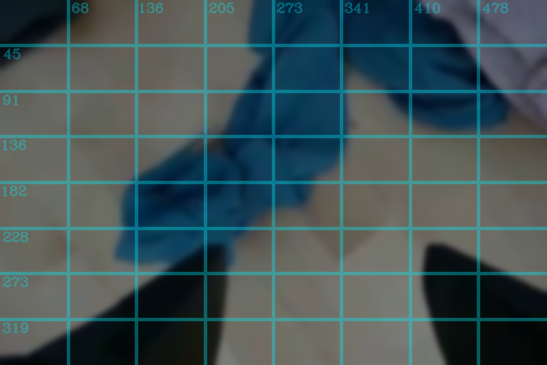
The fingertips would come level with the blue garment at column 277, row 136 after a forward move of 16.4 cm.
